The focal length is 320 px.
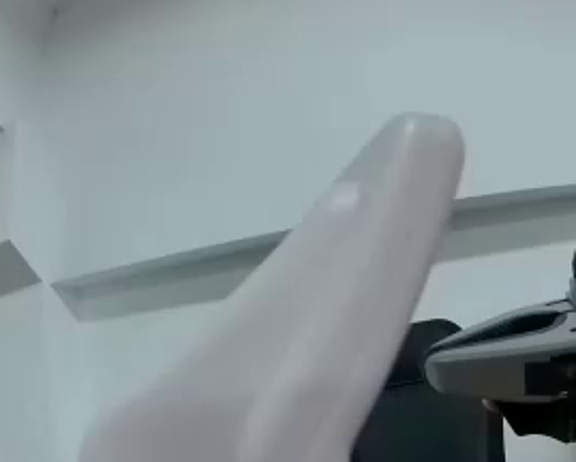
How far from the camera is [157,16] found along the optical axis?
4.297ft

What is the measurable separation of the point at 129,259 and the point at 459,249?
1.079 meters

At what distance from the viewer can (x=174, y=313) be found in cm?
106.7

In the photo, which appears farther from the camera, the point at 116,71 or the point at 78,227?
the point at 116,71

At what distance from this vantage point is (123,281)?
111.7 cm

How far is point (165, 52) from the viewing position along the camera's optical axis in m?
1.224

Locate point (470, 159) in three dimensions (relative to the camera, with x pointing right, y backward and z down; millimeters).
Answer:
(553, -984, -226)

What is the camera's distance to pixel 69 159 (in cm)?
112.0

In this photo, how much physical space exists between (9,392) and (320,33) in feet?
5.957

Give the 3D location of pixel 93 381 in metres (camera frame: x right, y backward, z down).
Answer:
(-0.745, -1.008, 0.583)

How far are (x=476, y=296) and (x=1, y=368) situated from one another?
1.760m

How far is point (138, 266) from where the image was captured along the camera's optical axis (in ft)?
3.322

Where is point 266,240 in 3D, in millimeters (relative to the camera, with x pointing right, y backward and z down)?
(-65, -1016, 29)

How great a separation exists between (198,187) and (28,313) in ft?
2.619

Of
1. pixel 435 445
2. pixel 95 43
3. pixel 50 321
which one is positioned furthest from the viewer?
pixel 95 43

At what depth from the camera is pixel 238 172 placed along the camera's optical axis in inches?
40.38

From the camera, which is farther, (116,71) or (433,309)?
(116,71)

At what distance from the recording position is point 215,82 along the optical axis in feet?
3.753

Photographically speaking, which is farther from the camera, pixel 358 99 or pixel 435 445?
pixel 358 99

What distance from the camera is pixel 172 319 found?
1060 mm

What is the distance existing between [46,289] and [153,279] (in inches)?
16.41

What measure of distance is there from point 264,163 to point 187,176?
0.835ft

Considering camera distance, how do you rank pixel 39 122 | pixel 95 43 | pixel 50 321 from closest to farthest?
1. pixel 50 321
2. pixel 39 122
3. pixel 95 43
